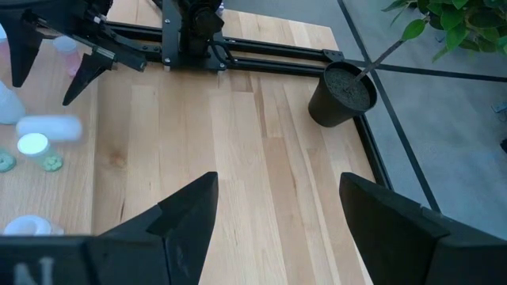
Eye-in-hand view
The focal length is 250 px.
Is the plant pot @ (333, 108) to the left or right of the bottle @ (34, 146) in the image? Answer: right
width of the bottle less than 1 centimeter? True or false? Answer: false
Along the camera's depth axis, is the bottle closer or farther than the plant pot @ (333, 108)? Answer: closer
